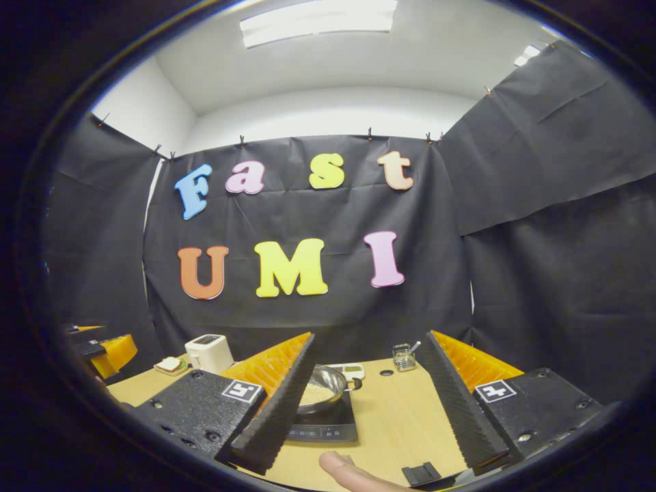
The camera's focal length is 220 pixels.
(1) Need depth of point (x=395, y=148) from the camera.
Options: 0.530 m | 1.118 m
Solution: 1.118 m
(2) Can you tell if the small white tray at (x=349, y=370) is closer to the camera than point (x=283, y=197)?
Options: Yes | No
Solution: Yes
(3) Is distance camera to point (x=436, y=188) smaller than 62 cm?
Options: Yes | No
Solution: No
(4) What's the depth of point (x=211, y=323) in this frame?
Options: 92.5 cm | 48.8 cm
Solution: 92.5 cm
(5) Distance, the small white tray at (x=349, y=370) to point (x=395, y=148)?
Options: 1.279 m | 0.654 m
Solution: 1.279 m
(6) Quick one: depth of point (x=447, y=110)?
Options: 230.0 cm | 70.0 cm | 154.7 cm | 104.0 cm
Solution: 154.7 cm
